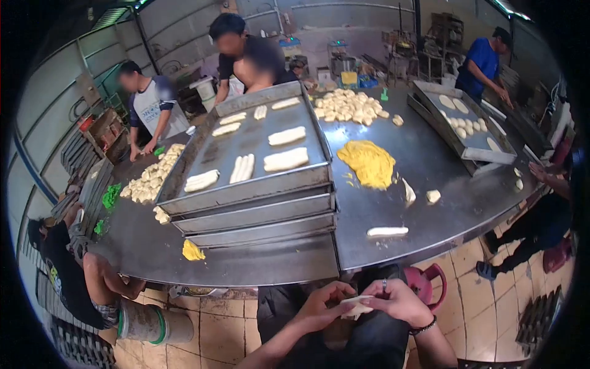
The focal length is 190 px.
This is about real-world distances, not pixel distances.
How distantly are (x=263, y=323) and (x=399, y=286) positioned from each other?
393 millimetres

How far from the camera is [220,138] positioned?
612 millimetres

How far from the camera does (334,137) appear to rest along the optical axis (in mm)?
740

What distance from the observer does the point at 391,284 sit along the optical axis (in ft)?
0.922

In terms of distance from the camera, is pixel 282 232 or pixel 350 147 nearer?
pixel 282 232

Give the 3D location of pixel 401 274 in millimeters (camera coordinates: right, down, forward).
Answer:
(348, 280, 501)

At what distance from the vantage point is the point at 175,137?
115.8cm

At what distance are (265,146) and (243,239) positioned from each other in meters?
0.248

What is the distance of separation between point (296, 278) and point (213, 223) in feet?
0.810

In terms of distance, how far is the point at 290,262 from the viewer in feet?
1.537

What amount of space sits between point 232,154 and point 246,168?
11.0 cm

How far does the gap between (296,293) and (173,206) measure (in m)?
0.417

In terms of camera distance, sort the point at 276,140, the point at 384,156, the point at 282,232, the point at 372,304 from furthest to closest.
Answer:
1. the point at 384,156
2. the point at 276,140
3. the point at 282,232
4. the point at 372,304

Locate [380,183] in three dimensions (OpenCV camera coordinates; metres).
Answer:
(0.269, -0.019, 0.556)

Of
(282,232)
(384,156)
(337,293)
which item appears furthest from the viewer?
(384,156)

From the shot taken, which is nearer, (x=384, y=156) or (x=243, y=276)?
(x=243, y=276)

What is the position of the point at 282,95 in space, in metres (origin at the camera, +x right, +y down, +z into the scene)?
(-0.057, -0.403, 0.743)

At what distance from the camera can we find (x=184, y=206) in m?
0.368

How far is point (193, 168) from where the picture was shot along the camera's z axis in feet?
1.696

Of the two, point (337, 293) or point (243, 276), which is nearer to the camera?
point (337, 293)

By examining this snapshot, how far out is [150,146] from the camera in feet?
3.341

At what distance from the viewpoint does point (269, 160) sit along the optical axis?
0.428 m

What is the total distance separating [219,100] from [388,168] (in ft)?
3.603
